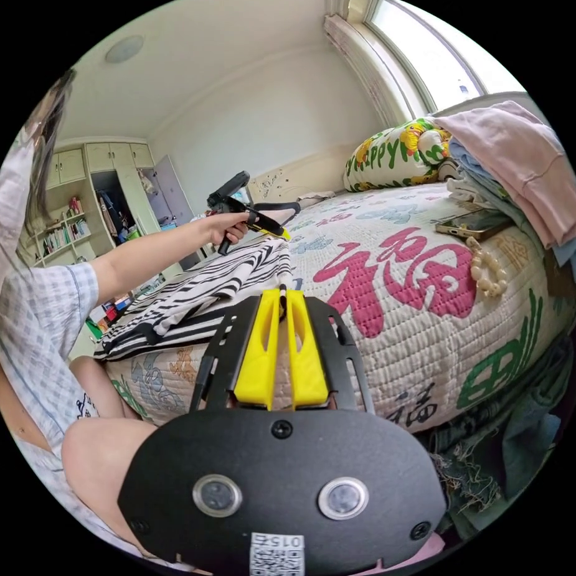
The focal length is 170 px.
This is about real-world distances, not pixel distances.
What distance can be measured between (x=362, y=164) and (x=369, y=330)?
5.203 ft

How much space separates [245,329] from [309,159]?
2.432 meters

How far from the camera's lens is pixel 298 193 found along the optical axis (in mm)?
2045

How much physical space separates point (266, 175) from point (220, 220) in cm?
214.5

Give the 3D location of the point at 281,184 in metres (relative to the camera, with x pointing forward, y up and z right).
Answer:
(2.048, 1.330, -0.076)

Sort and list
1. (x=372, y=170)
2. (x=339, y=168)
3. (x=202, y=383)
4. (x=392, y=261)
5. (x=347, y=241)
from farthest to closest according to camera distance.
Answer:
(x=339, y=168) → (x=372, y=170) → (x=347, y=241) → (x=392, y=261) → (x=202, y=383)

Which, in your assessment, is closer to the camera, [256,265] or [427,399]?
[427,399]

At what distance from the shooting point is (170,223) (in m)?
2.415

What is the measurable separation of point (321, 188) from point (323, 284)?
7.223ft

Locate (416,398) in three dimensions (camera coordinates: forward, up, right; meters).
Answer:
(0.105, -0.091, 0.108)

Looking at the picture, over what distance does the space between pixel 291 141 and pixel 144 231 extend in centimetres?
231.0

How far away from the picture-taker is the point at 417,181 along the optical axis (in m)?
0.803

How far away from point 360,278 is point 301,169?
90.79 inches

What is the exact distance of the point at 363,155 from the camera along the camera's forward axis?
1120 millimetres

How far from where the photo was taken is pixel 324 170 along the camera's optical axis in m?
1.886

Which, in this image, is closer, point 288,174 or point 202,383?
point 202,383

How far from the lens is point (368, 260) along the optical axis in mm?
192

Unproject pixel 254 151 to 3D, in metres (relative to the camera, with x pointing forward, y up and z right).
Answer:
(1.938, 1.838, -0.443)

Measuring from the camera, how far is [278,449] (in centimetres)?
3.7

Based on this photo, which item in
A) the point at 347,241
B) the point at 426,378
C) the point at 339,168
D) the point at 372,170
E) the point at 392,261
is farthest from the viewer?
the point at 339,168

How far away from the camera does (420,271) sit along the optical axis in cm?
14.1

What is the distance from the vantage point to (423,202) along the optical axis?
0.330 meters

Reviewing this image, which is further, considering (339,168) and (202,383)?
(339,168)
